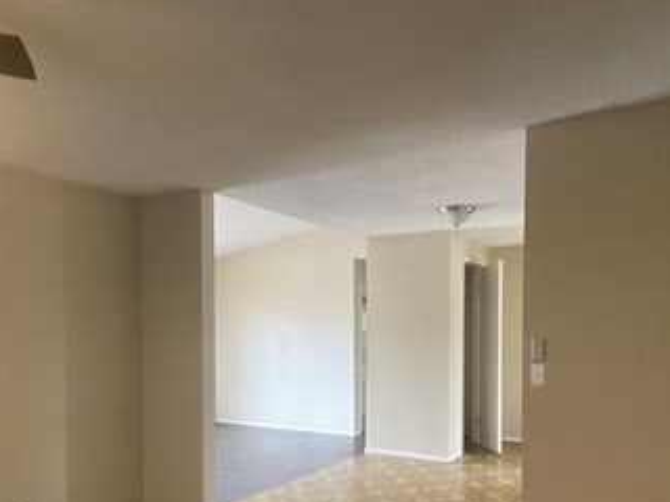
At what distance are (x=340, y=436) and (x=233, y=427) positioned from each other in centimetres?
151

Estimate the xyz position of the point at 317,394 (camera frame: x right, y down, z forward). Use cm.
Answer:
(-20, 177, 688)

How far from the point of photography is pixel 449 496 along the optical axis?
13.0 ft

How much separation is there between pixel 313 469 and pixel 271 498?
93 centimetres

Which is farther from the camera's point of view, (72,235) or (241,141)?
(72,235)

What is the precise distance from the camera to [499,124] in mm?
2653

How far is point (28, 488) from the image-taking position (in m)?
3.46

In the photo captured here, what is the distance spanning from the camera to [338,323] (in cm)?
685

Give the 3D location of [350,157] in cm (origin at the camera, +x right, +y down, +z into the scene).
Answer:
(10, -47, 324)

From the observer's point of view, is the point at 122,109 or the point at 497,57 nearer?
the point at 497,57

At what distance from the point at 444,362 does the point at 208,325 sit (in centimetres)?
229

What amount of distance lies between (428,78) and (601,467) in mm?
1761

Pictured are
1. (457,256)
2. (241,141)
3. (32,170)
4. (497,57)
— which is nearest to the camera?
(497,57)

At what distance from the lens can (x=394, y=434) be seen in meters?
5.38

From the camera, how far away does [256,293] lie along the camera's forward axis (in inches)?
298

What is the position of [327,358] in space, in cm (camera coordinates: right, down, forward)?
(-7, 133, 687)

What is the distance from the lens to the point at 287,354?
283 inches

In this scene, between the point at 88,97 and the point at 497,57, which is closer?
the point at 497,57

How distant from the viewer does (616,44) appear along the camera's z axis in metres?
1.93

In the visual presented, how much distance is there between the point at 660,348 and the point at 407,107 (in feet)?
4.77

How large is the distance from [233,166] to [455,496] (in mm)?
2717

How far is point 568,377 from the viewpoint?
96.2 inches

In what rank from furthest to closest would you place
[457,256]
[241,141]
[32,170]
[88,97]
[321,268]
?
[321,268], [457,256], [32,170], [241,141], [88,97]
